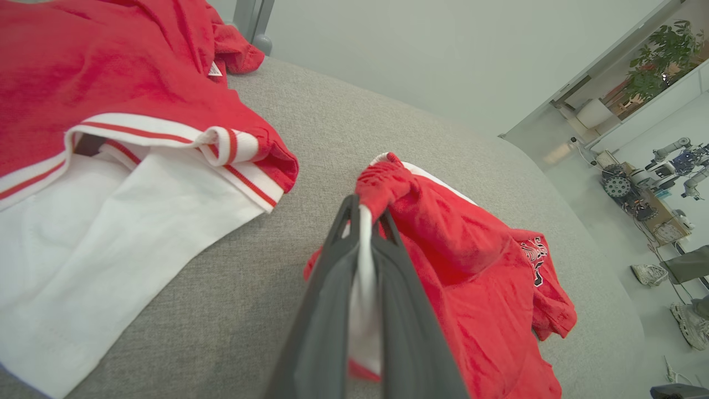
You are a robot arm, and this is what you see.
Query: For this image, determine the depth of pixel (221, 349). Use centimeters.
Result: 13.0 centimeters
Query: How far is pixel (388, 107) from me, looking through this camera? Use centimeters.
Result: 38.8 centimeters
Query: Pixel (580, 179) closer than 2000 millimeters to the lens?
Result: no
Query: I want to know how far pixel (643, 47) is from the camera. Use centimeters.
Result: 307.4 centimeters
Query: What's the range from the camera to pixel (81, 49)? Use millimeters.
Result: 134 millimeters
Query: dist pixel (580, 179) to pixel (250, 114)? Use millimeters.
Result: 3087 millimeters
